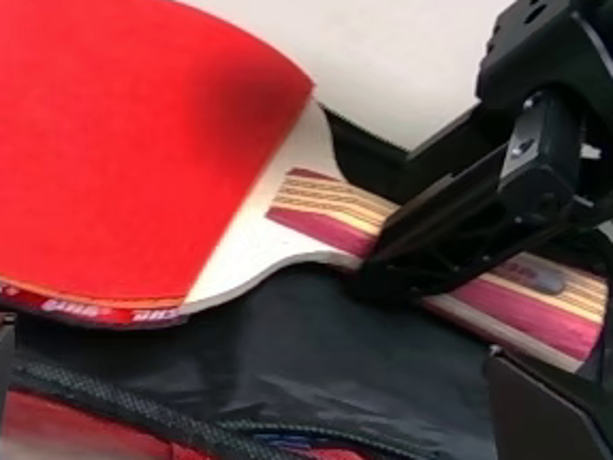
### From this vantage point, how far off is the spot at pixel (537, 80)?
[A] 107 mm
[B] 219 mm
B

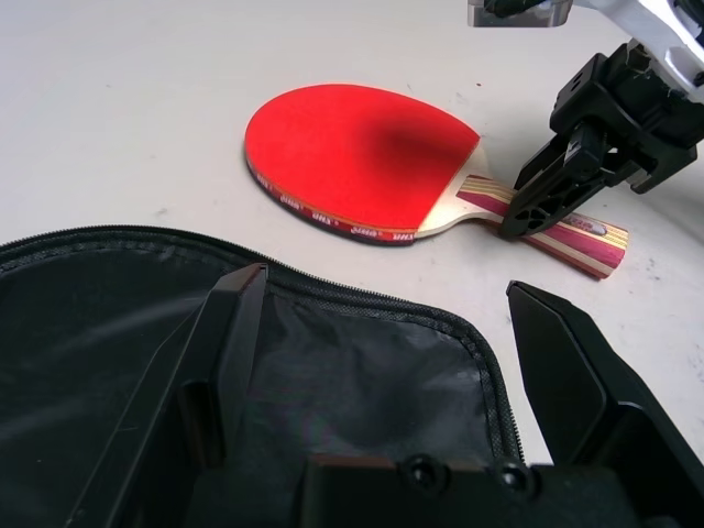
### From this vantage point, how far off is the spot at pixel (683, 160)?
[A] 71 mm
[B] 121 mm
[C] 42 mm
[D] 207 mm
D

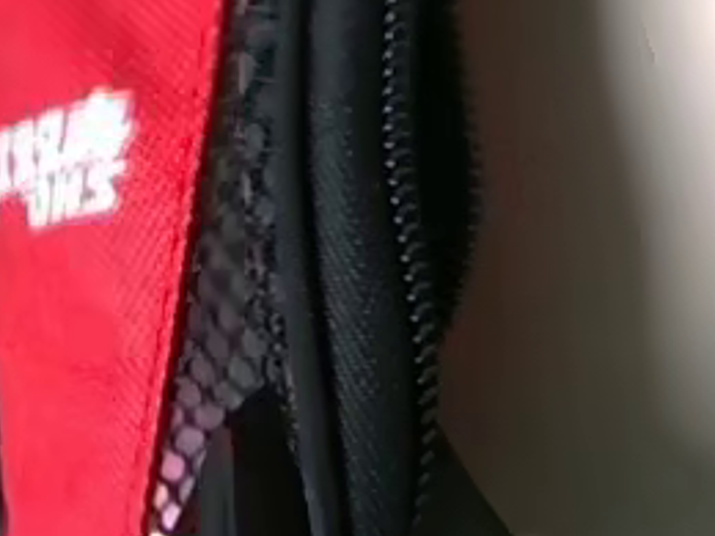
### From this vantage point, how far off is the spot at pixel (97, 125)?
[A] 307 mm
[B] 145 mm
B

